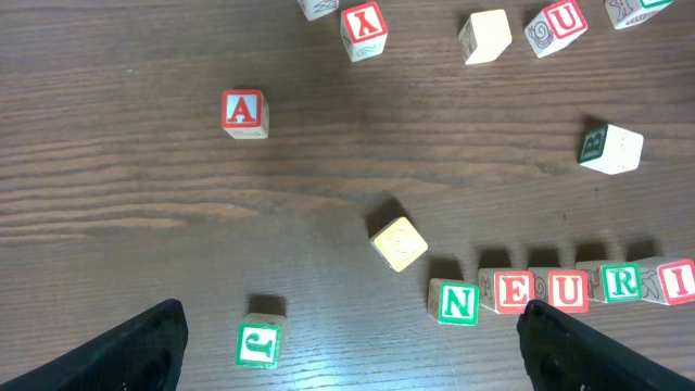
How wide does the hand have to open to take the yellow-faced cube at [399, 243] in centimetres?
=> My estimate is 3.1 cm.
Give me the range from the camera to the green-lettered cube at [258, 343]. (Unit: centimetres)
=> Estimated at 24.8 cm.
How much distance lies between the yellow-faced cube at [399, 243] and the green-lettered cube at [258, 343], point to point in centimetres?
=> Somewhere around 12.2 cm.
